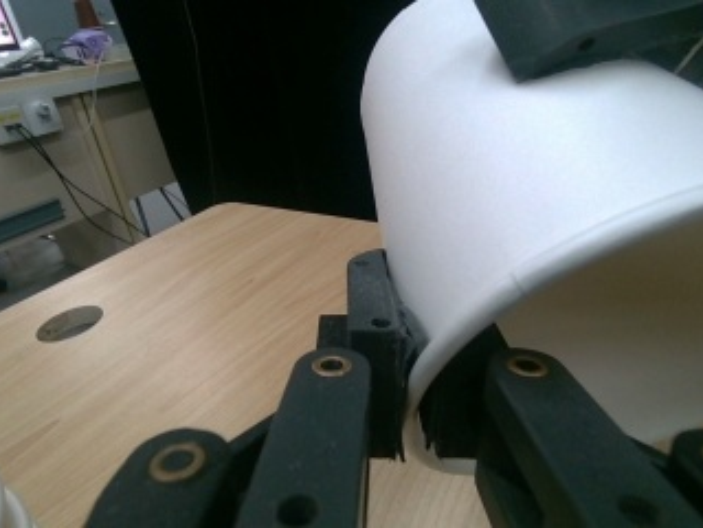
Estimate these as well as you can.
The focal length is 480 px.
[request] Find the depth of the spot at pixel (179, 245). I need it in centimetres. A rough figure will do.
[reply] It's 49 cm away.
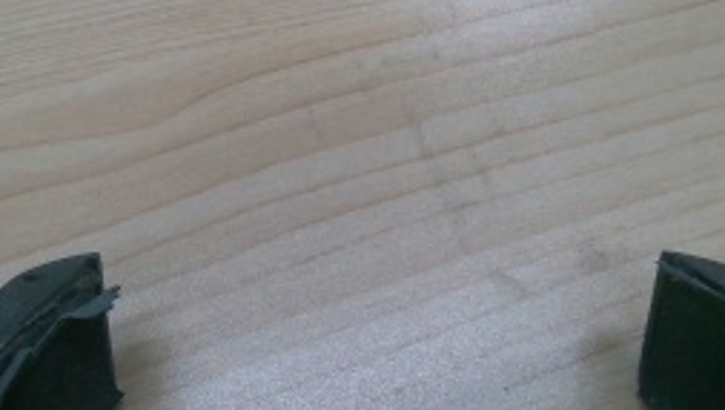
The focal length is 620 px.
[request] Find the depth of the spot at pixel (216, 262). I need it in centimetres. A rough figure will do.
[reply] It's 11 cm away.
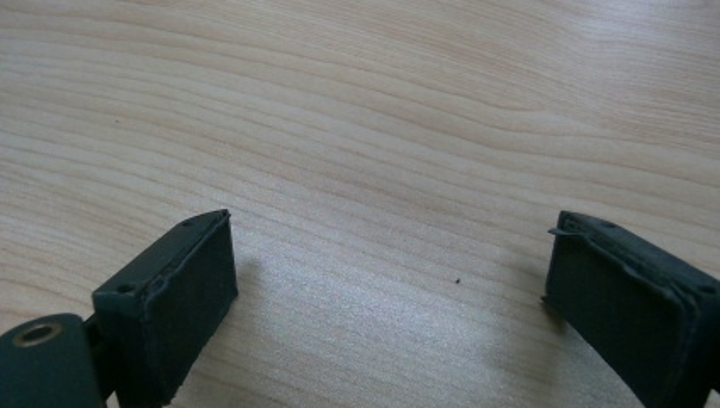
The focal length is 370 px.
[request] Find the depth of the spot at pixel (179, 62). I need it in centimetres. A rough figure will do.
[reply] It's 14 cm away.
